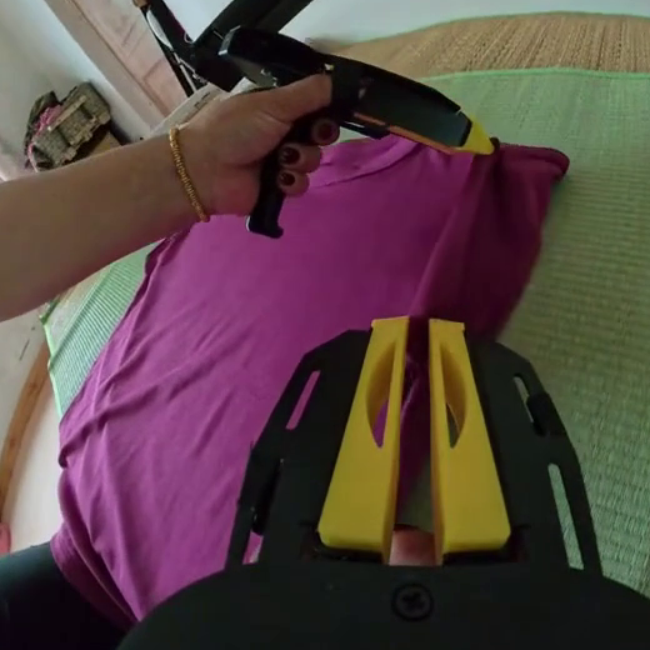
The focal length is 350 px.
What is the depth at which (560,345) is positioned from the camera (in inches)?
8.12

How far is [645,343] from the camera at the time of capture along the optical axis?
6.72 inches

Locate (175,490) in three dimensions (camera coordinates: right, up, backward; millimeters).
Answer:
(-157, -162, -324)

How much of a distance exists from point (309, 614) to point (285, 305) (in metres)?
0.339

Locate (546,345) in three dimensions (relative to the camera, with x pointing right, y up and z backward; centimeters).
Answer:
(15.4, -1.4, -21.2)

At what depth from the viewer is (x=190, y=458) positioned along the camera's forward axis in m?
0.334

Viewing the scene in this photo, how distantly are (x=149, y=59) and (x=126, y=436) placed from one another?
7.810ft

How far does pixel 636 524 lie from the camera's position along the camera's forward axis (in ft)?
0.415

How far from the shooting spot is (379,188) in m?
0.396

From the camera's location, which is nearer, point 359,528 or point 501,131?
point 359,528

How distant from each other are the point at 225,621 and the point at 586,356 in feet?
0.804

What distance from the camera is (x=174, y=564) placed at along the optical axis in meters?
0.279

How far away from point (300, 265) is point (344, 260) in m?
0.058

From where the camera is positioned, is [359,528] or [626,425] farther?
[626,425]

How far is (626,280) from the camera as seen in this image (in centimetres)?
19.7

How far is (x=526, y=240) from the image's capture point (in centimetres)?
25.2

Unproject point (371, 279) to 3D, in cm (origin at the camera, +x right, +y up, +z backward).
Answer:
(4.4, 4.3, -32.9)

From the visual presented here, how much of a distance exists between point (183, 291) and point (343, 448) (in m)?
0.500

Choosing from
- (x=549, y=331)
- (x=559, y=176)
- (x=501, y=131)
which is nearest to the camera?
(x=549, y=331)

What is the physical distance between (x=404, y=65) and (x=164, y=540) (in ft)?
2.852

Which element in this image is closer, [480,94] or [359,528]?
[359,528]

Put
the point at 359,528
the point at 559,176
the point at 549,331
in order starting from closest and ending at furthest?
the point at 359,528 < the point at 549,331 < the point at 559,176

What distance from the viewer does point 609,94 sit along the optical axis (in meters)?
0.299
